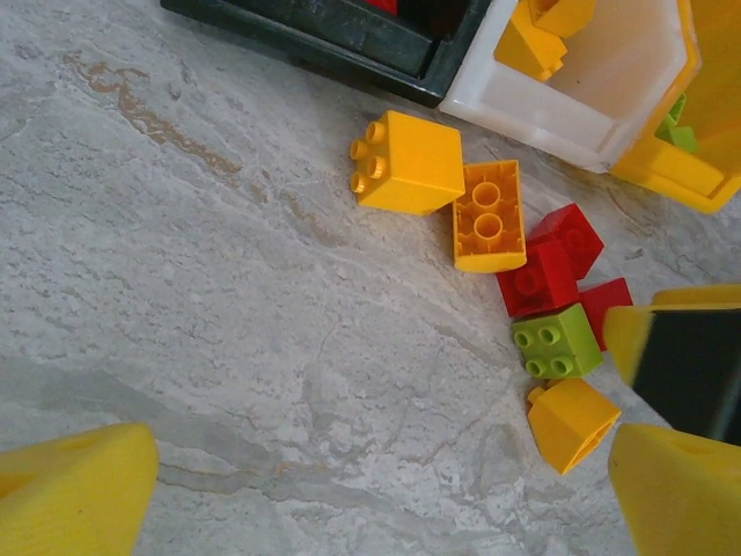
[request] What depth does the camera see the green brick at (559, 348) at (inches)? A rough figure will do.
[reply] 9 inches
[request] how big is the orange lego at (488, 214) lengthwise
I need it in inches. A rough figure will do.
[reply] 2 inches
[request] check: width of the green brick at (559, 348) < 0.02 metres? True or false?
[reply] false
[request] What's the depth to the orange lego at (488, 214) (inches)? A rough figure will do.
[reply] 8 inches
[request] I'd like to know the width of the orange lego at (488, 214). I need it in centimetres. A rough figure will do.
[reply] 3 centimetres
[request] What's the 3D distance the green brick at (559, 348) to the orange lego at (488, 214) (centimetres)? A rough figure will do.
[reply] 7 centimetres
